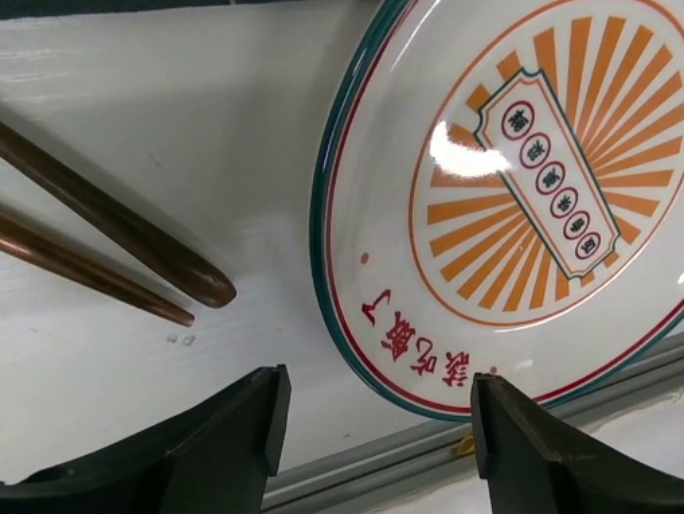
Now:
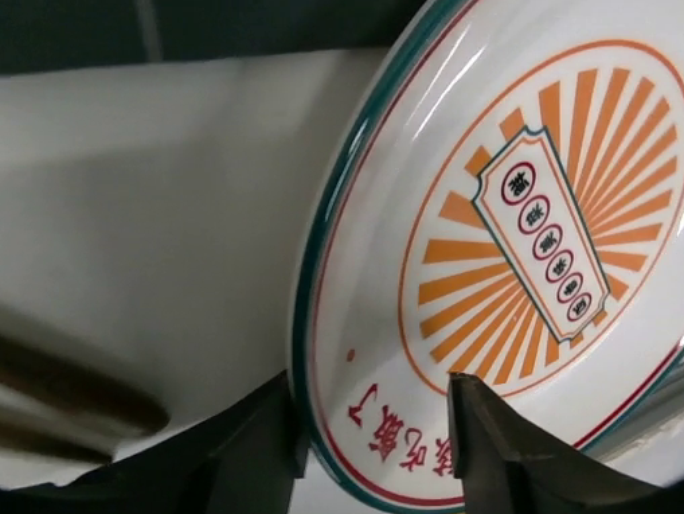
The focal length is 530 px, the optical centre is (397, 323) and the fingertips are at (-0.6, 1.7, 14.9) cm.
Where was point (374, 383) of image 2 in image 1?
[387, 288]
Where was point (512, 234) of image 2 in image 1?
[514, 167]
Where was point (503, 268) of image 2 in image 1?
[507, 199]
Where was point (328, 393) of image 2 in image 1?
[344, 286]
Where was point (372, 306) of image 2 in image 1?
[384, 220]
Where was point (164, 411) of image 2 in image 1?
[233, 286]
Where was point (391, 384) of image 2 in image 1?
[403, 293]
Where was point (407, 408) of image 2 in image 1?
[419, 319]
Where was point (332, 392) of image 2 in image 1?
[347, 285]
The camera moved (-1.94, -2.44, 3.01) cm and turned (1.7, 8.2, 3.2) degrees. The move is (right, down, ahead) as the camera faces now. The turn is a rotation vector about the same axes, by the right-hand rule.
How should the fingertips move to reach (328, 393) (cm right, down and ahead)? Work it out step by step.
Match in image 1: (344, 286)
Lens distortion: small
Corrected for the turn = (344, 286) rotated by (-1.7, -8.2, -3.2) degrees = (264, 306)
Disparity in y = 306 − 393 = -87 px
Pixels from centre = 306 − 323 = -17 px
Depth = (focal length × move down − pixels from centre × move ahead) / disparity = (530 × (-2.44) − (-17) × 3.01) / (-87) = (-1293.2 − (-51.17)) / (-87) = -1242.03 / (-87) = 14.3 cm
Right of the camera = (x − centre x) × depth / focal length = (328 − 397) × 14.3 / 530 = -1.9 cm
Down from the camera = (y − centre y) × depth / focal length = (393 − 323) × 14.3 / 530 = 1.9 cm
From the fingertips = (right, down, depth) − fingertips = (-1.9, 1.9, 14.3) − (-0.6, 1.7, 14.9) = (-1.3, 0.2, -0.6) cm
Between the fingers? yes
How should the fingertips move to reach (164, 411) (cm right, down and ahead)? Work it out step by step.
Match in image 1: (233, 286)
Lens distortion: small
Corrected for the turn = (233, 286) rotated by (-1.7, -8.2, -3.2) degrees = (144, 312)
Disparity in y = 312 − 411 = -99 px
Pixels from centre = 312 − 323 = -11 px
Depth = (focal length × move down − pixels from centre × move ahead) / disparity = (530 × (-2.44) − (-11) × 3.01) / (-99) = (-1293.2 − (-33.11)) / (-99) = -1260.09 / (-99) = 12.7 cm
Right of the camera = (x − centre x) × depth / focal length = (164 − 397) × 12.7 / 530 = -5.6 cm
Down from the camera = (y − centre y) × depth / focal length = (411 − 323) × 12.7 / 530 = 2.1 cm
From the fingertips = (right, down, depth) − fingertips = (-5.6, 2.1, 12.7) − (-0.6, 1.7, 14.9) = (-5.0, 0.4, -2.2) cm
Between the fingers? no
